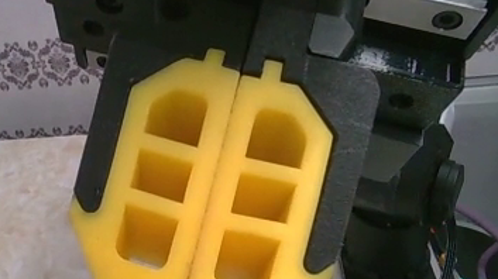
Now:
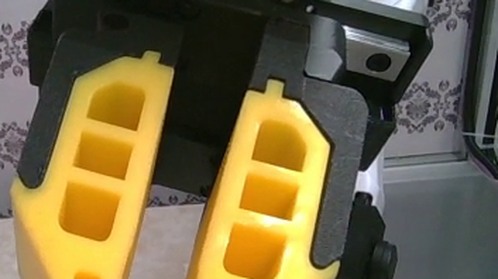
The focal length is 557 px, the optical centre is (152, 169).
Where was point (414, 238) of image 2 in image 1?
[476, 163]
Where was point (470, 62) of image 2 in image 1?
out of view
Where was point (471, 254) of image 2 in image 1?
out of view
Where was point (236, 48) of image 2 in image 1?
moved
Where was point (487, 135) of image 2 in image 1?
out of view
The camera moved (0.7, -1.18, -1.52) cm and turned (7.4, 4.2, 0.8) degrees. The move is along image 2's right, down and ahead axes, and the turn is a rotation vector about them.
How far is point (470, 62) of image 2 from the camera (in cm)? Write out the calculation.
Same point in image 1: out of view, so can't triangulate
Depth ≈ 66.2 cm
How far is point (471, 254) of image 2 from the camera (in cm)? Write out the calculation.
Same point in image 1: out of view, so can't triangulate
Depth ≈ 55.4 cm
